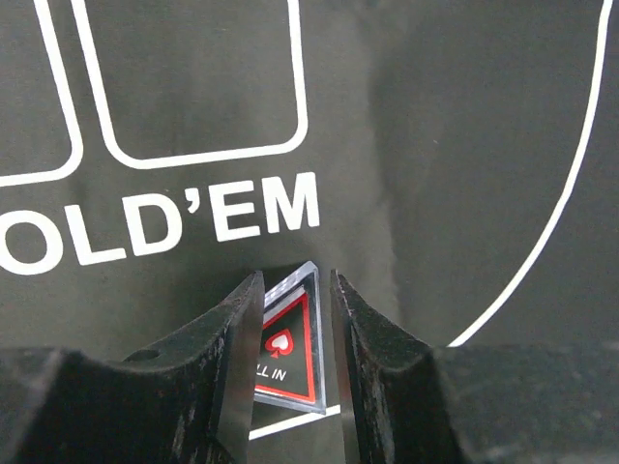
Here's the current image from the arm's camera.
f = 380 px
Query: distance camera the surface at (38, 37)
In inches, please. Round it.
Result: 5 in
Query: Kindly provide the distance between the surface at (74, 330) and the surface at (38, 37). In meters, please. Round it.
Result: 0.10 m
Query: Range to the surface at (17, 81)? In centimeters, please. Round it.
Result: 12 cm
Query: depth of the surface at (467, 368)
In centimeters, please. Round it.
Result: 3 cm
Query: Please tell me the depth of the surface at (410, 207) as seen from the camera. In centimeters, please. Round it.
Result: 17 cm
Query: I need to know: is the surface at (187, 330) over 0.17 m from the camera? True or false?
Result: false
